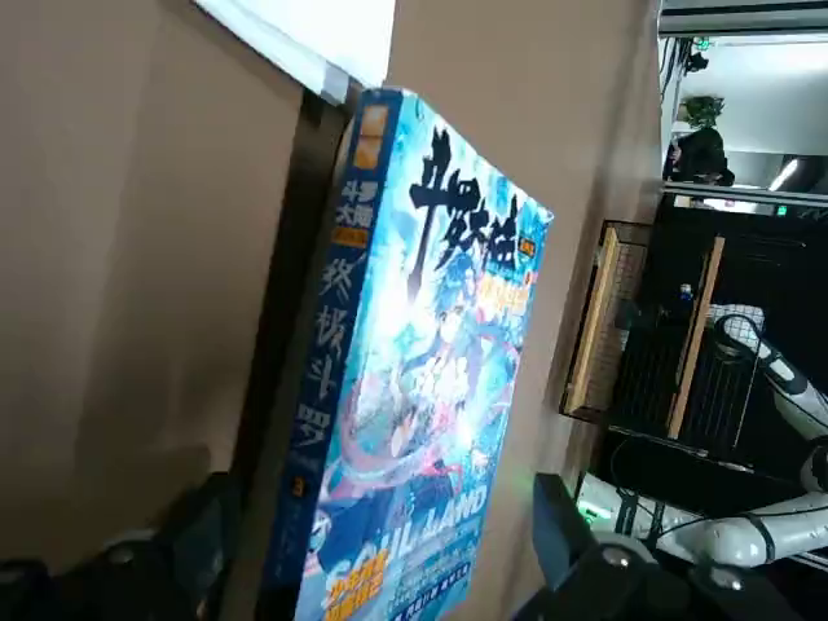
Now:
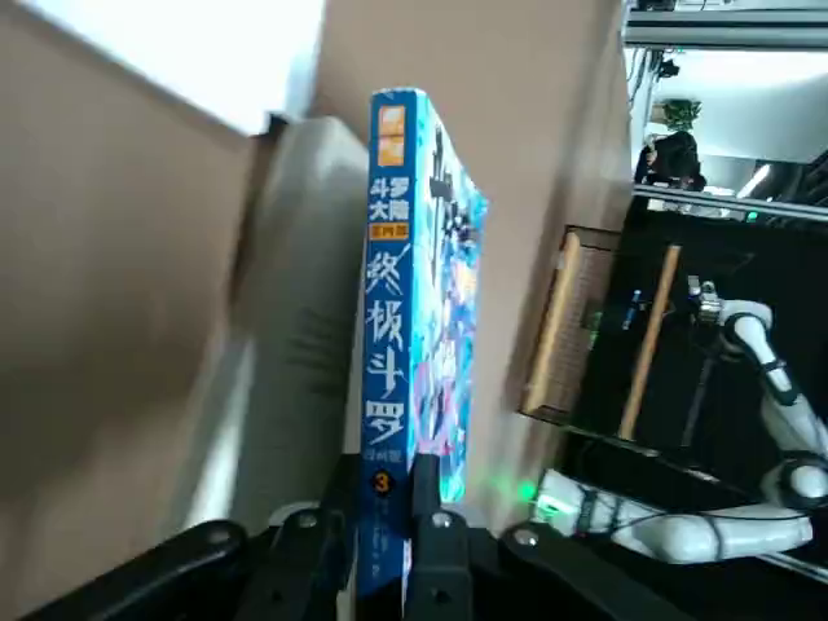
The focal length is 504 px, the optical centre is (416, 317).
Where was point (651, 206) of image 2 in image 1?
[678, 203]
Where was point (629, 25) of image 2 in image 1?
[662, 14]
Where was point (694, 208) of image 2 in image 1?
[723, 204]
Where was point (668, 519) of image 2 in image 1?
[713, 523]
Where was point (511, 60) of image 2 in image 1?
[561, 49]
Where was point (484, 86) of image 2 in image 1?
[538, 75]
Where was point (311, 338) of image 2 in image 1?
hidden
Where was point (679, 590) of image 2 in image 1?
hidden
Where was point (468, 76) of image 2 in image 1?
[525, 65]
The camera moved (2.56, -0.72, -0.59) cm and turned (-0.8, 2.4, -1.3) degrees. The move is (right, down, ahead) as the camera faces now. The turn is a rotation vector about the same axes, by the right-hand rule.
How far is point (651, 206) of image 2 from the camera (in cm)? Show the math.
Same point in image 1: (678, 203)
Lens distortion: small
Corrected for the turn = (678, 203) rotated by (0.8, -2.4, 1.3) degrees = (655, 204)
Shift in x = 655 - 651 = 4 px, too small to triangulate
Depth ≈ 188.1 cm
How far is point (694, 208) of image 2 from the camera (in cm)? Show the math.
Same point in image 1: (723, 204)
Lens distortion: small
Corrected for the turn = (723, 204) rotated by (0.8, -2.4, 1.3) degrees = (698, 206)
Shift in x = 698 - 694 = 4 px, too small to triangulate
Depth ≈ 182.8 cm
